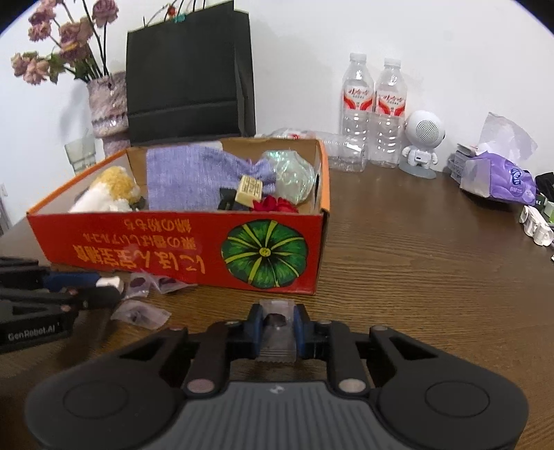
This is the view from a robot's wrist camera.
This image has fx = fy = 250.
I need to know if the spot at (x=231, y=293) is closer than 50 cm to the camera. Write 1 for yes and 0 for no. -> 1
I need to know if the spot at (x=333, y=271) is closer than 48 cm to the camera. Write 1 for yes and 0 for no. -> 1
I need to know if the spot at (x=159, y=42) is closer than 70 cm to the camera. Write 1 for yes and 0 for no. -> 1
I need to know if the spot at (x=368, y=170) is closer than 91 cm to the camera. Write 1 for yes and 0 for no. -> 1
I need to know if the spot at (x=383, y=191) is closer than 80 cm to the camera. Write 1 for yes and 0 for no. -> 1
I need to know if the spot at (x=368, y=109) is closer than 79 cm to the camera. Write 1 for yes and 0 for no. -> 1
